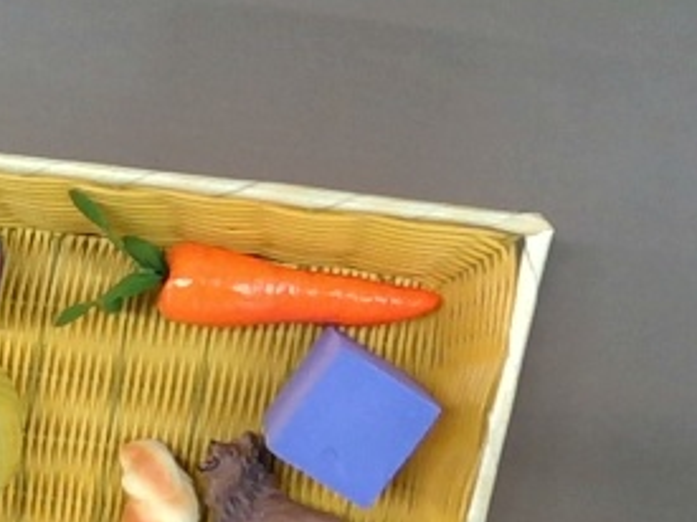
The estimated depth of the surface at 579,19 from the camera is 52.5 cm.
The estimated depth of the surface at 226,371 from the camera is 52.1 cm.
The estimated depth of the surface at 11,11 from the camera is 49.9 cm.
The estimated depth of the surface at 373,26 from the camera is 51.6 cm.
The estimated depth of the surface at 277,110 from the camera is 51.5 cm.
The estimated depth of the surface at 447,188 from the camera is 52.6 cm.
